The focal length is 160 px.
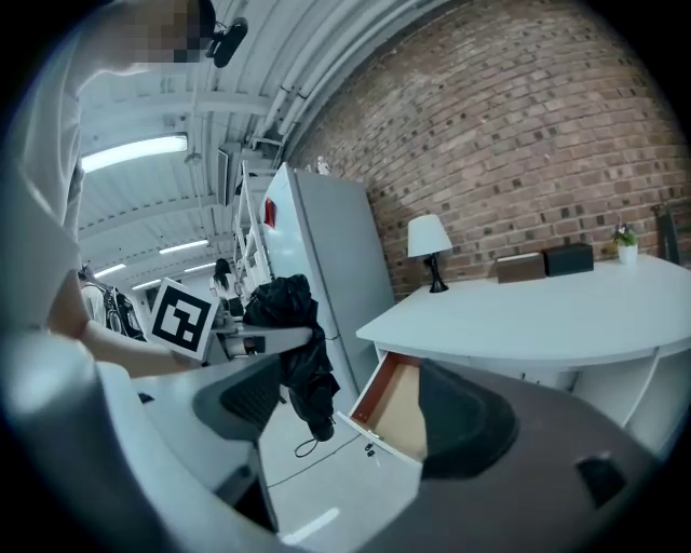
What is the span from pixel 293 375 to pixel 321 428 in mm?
124

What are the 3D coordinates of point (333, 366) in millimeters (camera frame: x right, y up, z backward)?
(-73, -463, -781)

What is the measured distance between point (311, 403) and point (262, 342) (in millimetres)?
114

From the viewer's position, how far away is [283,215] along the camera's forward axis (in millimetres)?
740

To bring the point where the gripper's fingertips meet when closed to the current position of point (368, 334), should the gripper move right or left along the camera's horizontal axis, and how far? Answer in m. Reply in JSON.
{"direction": "right", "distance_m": 0.080}

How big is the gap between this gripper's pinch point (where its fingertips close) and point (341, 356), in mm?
703

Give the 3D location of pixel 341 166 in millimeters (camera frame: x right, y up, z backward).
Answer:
(-45, 906, -1185)

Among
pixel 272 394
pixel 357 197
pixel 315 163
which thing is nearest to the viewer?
pixel 272 394

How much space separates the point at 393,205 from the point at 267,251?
903mm

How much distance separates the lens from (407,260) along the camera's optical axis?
0.994 meters

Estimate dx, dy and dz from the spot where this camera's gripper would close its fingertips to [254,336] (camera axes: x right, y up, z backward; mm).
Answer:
(-94, -11, -50)

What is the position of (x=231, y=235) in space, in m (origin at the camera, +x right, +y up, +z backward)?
(-3.186, 1.143, -3.876)

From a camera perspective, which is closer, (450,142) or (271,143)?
(450,142)

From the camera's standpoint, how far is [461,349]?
30.9cm

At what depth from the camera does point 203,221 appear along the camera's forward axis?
2.847m

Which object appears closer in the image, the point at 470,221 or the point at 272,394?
the point at 272,394

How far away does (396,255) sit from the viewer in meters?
1.043

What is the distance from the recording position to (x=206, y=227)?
122.10 inches

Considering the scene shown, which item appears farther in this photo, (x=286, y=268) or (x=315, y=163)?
(x=315, y=163)

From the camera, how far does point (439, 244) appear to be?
2.128 feet

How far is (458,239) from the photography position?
0.740 metres

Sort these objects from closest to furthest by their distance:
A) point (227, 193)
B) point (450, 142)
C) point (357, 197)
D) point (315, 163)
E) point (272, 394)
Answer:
point (272, 394), point (450, 142), point (357, 197), point (315, 163), point (227, 193)

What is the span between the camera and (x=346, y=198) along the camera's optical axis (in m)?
0.878

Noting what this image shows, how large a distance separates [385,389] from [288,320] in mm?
578

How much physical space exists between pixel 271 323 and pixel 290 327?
0.025 m

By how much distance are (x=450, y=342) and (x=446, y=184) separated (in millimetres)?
784

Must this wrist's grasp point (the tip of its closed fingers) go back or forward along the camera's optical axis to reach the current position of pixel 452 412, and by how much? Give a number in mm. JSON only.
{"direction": "back", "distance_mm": 56}
